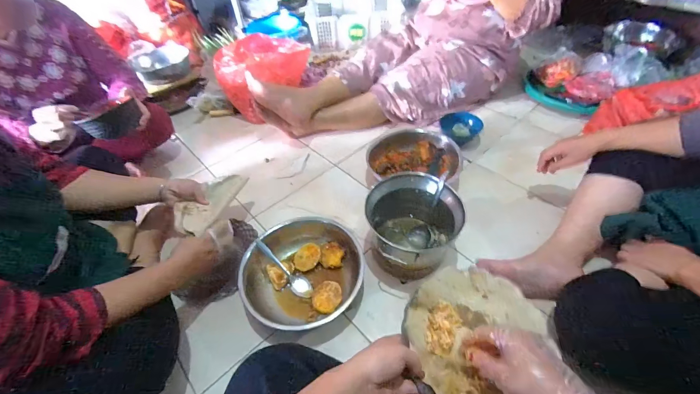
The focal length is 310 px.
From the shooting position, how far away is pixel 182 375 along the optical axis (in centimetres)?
58.0

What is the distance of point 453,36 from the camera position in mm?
1007

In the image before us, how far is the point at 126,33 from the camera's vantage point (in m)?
1.462

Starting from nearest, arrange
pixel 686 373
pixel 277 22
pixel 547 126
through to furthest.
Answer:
pixel 686 373 → pixel 547 126 → pixel 277 22

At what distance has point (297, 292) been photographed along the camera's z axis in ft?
2.242

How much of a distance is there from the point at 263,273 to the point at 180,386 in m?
0.251

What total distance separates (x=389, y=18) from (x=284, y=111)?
1.124m

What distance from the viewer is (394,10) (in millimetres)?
1675

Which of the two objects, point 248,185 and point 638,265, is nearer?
point 638,265

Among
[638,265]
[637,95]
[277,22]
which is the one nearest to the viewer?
[638,265]

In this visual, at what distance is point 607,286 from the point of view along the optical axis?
21.70 inches

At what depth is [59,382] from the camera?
1.471 ft

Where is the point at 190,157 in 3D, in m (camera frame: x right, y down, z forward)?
(-0.539, -0.135, 1.045)

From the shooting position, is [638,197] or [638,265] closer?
[638,265]

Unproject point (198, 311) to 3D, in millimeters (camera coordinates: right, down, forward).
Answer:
(-322, 242, 657)

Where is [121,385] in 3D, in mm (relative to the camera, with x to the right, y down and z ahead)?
(-372, 305, 502)

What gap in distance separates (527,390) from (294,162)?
83.5cm

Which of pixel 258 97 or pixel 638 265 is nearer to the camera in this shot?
pixel 638 265

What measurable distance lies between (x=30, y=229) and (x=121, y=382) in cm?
29.3

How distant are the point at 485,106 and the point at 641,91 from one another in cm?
42.4

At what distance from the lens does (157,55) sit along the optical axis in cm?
132.7

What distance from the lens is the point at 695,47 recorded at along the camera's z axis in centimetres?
108.7

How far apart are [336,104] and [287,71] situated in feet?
0.772
